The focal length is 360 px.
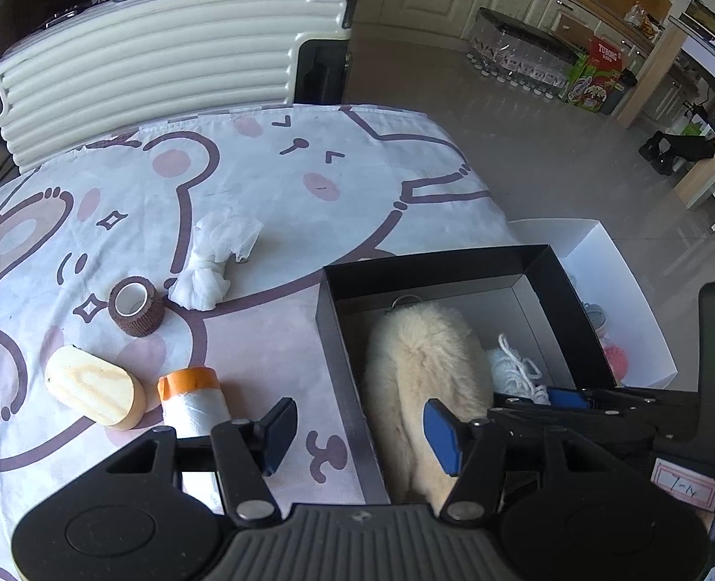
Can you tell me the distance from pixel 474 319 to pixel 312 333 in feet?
0.464

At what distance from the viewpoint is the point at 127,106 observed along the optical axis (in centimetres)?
33.8

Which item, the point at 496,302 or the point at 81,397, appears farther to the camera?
the point at 496,302

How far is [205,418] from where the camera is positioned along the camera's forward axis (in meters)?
0.192

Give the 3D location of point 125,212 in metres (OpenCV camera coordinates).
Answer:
(-0.238, -0.086, 0.306)

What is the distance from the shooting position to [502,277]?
0.309m

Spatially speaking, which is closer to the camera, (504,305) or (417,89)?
(504,305)

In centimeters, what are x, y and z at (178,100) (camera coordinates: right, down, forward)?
(-22.6, -24.8, 36.7)

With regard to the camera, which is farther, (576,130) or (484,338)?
(576,130)

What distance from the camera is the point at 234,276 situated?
287mm

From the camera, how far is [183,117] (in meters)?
0.372

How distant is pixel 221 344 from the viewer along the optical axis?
25.6 centimetres

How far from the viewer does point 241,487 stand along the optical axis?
6.4 cm

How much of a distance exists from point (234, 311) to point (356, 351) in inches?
4.02

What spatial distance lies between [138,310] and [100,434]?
101mm

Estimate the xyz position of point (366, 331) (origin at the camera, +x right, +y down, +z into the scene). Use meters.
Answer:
(0.007, 0.032, 0.273)

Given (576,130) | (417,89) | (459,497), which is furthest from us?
(576,130)

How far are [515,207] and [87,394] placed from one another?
76.6 cm

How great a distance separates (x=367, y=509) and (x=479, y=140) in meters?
0.917

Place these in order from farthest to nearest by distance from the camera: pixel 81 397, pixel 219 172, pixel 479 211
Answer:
pixel 479 211 > pixel 219 172 > pixel 81 397

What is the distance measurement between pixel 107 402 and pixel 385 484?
0.636 ft

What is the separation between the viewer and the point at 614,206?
82.6cm

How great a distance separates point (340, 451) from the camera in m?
0.230
